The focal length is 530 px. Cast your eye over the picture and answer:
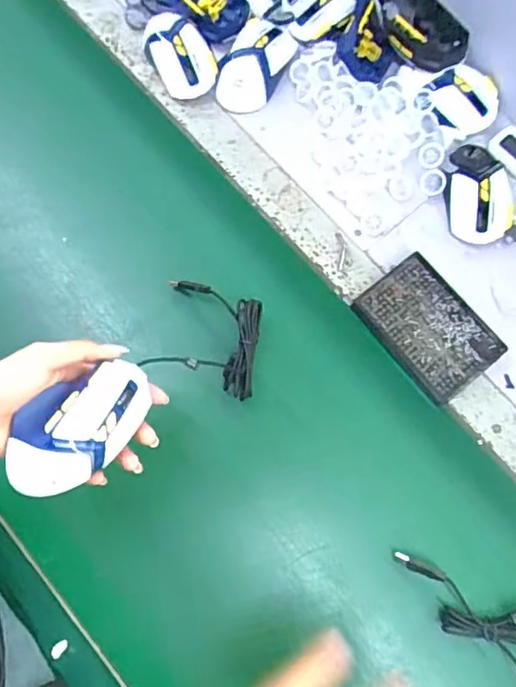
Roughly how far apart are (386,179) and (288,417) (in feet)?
0.925

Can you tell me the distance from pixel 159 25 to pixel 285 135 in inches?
7.65

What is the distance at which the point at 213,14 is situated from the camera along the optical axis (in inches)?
24.73

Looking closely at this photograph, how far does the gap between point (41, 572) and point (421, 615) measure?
359 millimetres

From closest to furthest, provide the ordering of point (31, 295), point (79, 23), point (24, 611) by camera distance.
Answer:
point (24, 611) < point (31, 295) < point (79, 23)

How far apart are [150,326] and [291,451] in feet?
0.649

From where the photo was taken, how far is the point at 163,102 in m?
0.618

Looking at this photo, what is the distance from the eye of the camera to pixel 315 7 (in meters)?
0.610

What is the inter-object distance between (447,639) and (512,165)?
489 mm

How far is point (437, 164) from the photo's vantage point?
590mm

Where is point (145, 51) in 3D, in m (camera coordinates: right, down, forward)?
(-0.131, -0.339, 0.619)

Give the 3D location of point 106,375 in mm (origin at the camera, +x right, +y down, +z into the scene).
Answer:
(-115, 25, 406)

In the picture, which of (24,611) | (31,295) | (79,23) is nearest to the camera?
(24,611)

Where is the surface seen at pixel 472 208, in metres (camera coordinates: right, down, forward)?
(0.227, -0.143, 0.566)

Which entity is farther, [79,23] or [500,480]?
[79,23]

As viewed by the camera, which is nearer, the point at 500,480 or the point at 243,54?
the point at 500,480

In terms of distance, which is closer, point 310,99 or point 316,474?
point 316,474

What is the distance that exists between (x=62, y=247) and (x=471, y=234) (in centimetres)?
44.3

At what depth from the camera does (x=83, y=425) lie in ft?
1.284

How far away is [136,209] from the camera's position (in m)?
0.605

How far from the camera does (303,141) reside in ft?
1.983

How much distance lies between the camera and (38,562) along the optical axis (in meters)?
0.509

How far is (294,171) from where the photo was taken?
1.959 ft
